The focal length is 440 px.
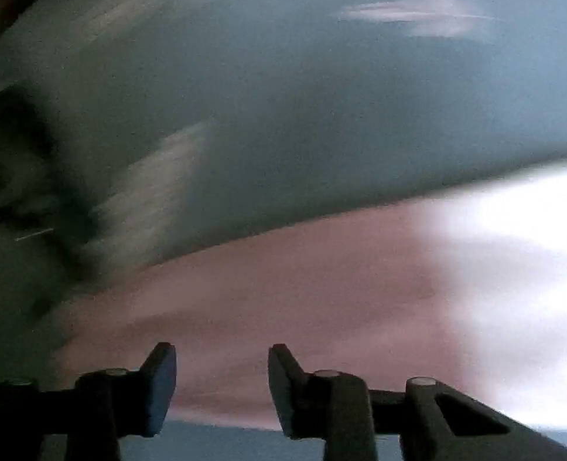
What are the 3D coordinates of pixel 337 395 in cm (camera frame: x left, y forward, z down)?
(-1.2, 8.8, 3.5)

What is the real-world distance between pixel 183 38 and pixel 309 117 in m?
0.154

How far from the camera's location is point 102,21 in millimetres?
433

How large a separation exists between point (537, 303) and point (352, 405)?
7.15 inches

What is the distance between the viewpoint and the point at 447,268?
0.793ft

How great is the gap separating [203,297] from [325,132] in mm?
133

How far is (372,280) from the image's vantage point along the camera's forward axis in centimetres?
24.9

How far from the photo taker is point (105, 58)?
37.7cm

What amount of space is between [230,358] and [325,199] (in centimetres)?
11.5

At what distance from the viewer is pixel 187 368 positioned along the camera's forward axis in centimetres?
24.1

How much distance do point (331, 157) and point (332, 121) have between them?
25 mm

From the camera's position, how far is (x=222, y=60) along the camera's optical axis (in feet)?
1.033

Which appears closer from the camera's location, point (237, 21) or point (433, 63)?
point (433, 63)

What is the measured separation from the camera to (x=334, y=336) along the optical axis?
23.7 centimetres

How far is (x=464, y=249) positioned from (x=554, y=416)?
0.362 ft

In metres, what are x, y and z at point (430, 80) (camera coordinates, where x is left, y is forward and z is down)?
(-0.106, 0.283, -0.105)

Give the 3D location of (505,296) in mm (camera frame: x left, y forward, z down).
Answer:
(-127, 221, 35)

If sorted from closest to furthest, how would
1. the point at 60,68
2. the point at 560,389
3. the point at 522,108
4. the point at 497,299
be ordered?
the point at 560,389, the point at 497,299, the point at 522,108, the point at 60,68

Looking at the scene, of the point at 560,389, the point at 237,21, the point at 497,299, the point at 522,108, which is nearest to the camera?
the point at 560,389

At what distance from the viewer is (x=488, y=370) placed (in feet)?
0.666

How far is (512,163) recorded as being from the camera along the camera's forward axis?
0.271m

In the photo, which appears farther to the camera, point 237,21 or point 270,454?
point 237,21

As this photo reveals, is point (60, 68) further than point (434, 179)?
Yes
